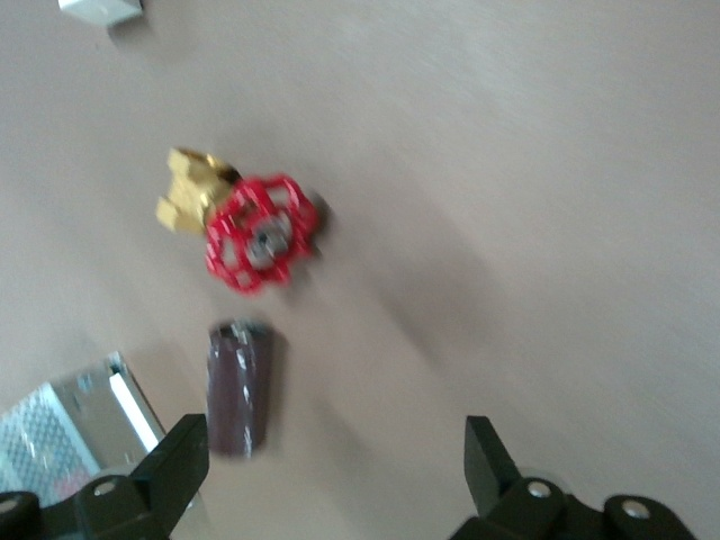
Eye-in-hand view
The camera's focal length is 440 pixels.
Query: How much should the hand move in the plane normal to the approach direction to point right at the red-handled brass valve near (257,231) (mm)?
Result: The alignment correction needed for the red-handled brass valve near (257,231) in the end effector's frame is 30 millimetres left and 78 millimetres up.
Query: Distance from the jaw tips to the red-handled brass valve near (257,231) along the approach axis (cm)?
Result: Still 0.8 centimetres.
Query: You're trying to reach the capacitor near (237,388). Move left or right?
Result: Pretty sure it's left.
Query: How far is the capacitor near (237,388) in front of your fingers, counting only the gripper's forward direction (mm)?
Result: The capacitor near (237,388) is 40 millimetres ahead.
